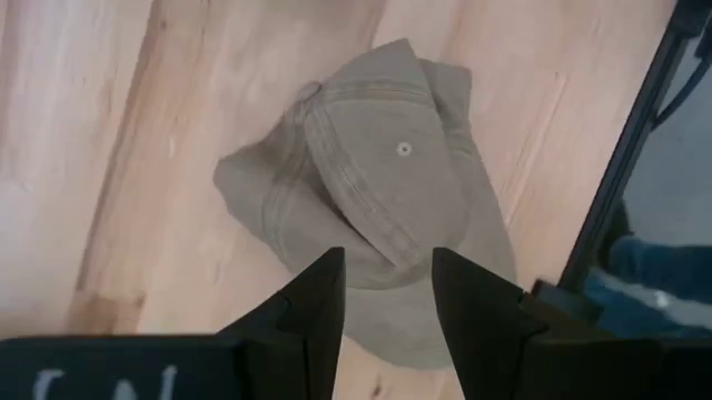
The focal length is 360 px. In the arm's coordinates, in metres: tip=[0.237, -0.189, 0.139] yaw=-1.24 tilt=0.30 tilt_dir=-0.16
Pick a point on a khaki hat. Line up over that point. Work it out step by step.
Khaki hat: at (362, 179)
Going straight down, the gripper lands at: (354, 224)
Gap right in the picture ≈ 0.005 m
Gap up in the picture ≈ 0.025 m
Picture right, in the arm's axes = (cos(yaw), sin(yaw)) = (cos(-1.24), sin(-1.24)) = (0.325, -0.946)
Picture up, in the arm's axes = (-sin(yaw), cos(yaw)) = (0.946, 0.325)
Move = gap right × picture right + gap up × picture up = 0.005 × (0.325, -0.946) + 0.025 × (0.946, 0.325) = (0.025, 0.003) m
Target = tip + move = (0.237, -0.189) + (0.025, 0.003) = (0.262, -0.186) m
Length of the move = √(0.025² + 0.003²) = 0.025 m
Lined up already (within 0.02 m)? 0.025 ≥ 0.02, so no
